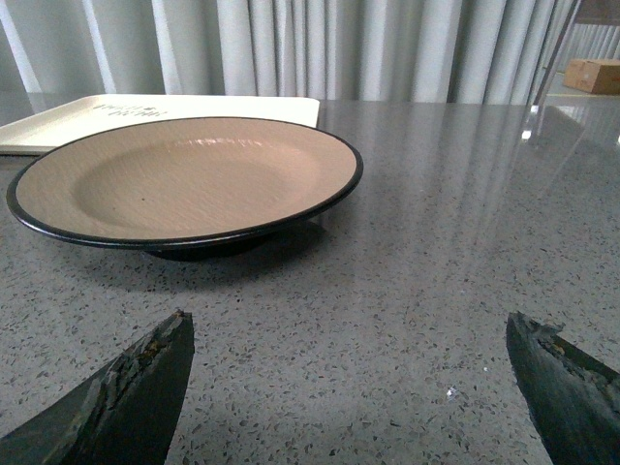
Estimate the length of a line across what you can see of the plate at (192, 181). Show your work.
Actual size ≈ 21.5 cm
Opposite edges: (7, 197), (361, 169)
Size in the image = √((361 − 7)² + (197 − 169)²) = 355 px
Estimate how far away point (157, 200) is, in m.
0.281
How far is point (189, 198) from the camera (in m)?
0.288
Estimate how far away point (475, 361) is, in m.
0.178
